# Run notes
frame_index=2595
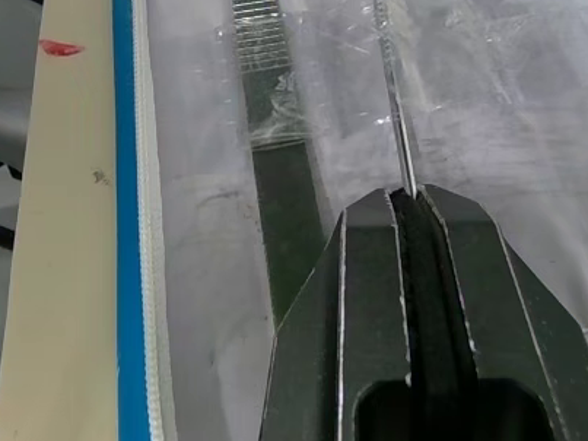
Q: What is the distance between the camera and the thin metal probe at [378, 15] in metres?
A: 0.121
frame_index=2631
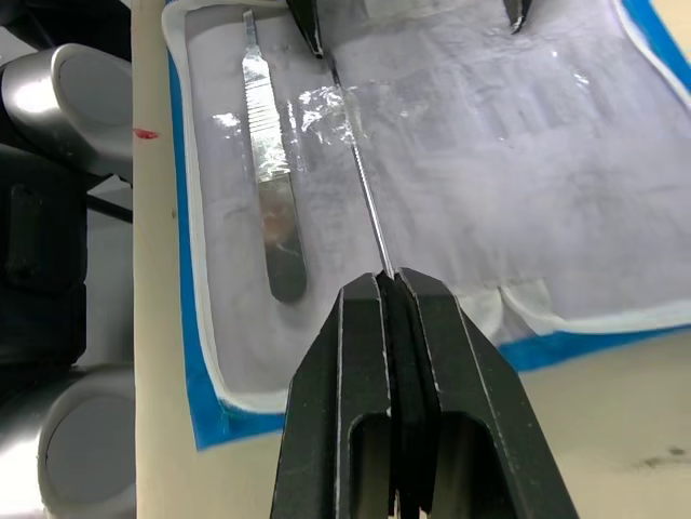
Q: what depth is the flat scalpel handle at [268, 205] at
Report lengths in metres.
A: 0.143
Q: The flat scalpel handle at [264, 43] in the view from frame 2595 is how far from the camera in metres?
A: 0.120
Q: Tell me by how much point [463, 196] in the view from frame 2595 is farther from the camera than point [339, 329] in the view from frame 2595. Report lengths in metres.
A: 0.034
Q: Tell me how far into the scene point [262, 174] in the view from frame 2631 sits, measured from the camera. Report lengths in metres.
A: 0.146
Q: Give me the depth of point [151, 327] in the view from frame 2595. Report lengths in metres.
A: 0.100
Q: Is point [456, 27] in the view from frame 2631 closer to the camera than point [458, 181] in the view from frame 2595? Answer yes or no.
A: no
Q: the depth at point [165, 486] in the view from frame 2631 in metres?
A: 0.130
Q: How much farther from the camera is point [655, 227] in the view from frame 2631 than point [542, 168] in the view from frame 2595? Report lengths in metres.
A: 0.034
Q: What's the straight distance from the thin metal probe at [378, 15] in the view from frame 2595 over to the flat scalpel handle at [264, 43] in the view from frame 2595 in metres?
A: 0.026
